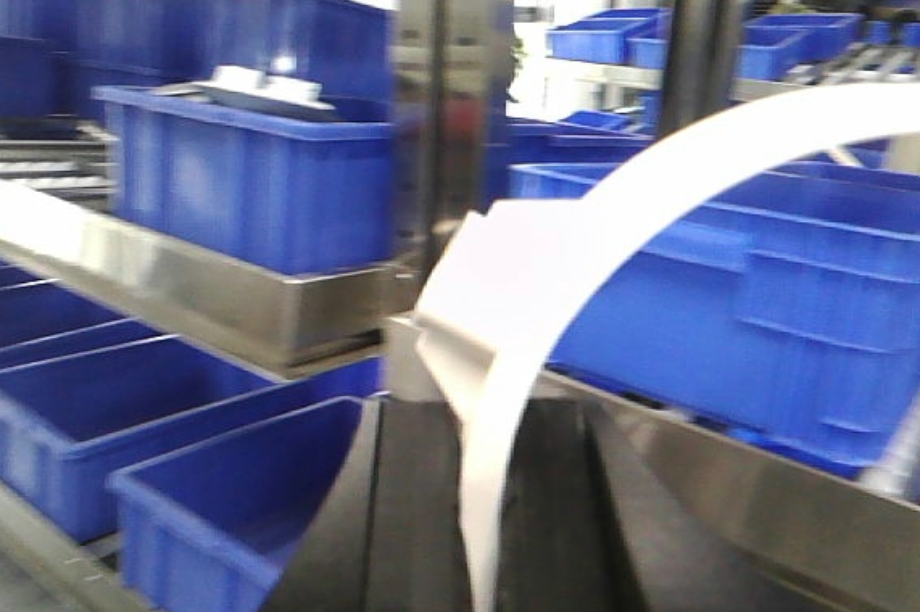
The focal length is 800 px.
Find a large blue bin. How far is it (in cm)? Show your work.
Location: (284, 195)
Opposite edges: (240, 256), (246, 111)
Size in pixels = sqrt((246 - 240)^2 + (256 - 111)^2) = 145 px
Real size ≈ 14.7 cm
Depth = focal length * real size / size in pixels = 800 * 14.7 / 145 = 81.1 cm
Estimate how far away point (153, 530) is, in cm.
101.8
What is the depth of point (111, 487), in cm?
106.1
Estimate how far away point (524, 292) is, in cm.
10.6
